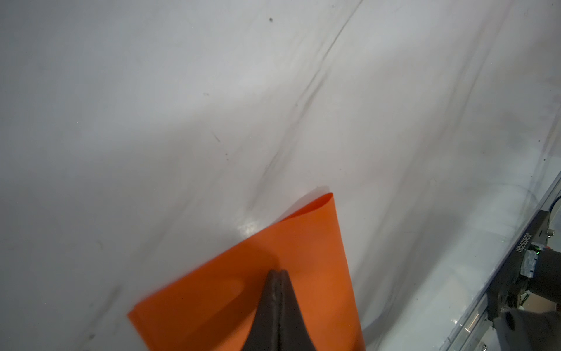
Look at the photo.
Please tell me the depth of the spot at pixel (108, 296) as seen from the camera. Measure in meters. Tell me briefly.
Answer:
Somewhere near 0.068m.
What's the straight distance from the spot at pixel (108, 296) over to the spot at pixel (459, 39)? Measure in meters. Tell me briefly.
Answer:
roughly 0.250m
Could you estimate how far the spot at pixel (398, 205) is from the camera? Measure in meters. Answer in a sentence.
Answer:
It's roughly 0.138m from the lens.
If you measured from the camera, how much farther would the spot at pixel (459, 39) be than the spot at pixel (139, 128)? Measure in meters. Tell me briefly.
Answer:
About 0.082m further away.
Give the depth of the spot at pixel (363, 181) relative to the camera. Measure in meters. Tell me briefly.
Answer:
Estimated at 0.118m.
